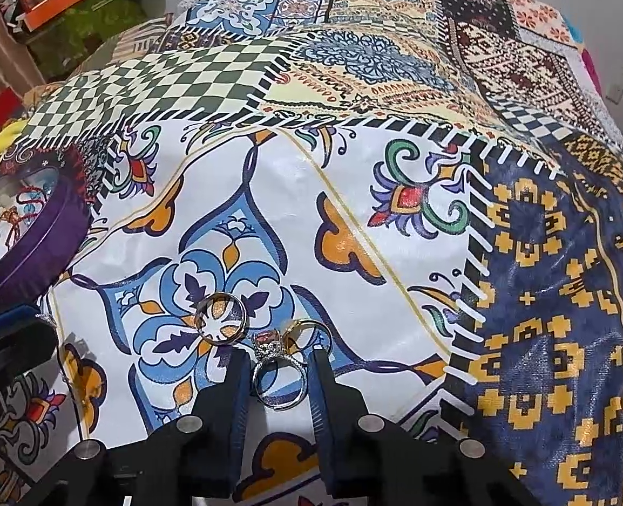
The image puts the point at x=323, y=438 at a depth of 7.7 cm.
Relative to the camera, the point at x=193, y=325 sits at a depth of 12.9 cm.
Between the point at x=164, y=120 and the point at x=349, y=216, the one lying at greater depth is the point at x=164, y=120.
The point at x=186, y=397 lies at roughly 11.0 cm from the camera.
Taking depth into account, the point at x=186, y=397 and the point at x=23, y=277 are 10.9 cm apart.
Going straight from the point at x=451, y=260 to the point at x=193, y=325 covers 10.8 cm.
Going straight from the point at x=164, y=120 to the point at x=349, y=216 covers 11.5 cm.
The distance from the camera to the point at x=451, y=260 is 12.6 cm.
